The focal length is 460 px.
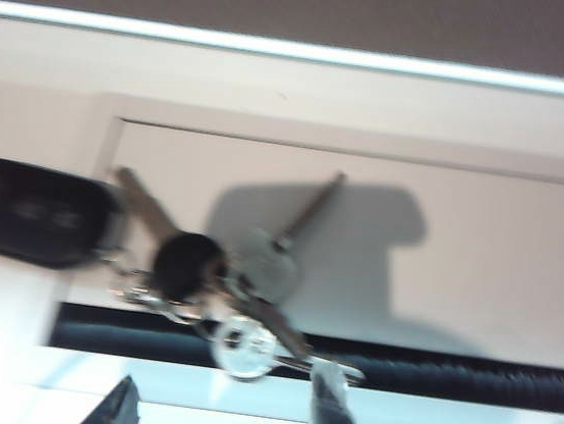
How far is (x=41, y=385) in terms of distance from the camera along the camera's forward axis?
161 mm

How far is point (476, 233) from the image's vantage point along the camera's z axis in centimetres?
19.7

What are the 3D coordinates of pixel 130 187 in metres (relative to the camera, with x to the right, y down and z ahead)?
(-0.063, -0.010, 0.190)

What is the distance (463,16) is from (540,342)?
0.415ft

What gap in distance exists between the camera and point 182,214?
0.620ft

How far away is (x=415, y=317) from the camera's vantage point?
181 mm

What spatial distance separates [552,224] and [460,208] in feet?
0.129

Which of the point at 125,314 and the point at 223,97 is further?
the point at 223,97

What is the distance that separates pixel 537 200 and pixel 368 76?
0.304 feet

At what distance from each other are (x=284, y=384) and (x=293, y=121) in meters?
0.111

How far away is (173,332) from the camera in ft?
0.563

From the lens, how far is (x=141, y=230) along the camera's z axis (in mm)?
185

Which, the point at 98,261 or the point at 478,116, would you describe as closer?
the point at 98,261

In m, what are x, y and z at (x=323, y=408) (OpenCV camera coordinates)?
(0.008, 0.037, 0.088)

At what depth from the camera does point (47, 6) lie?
7.63 inches

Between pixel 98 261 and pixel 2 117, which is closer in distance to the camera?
pixel 98 261

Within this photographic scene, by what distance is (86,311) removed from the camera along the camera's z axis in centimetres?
17.2
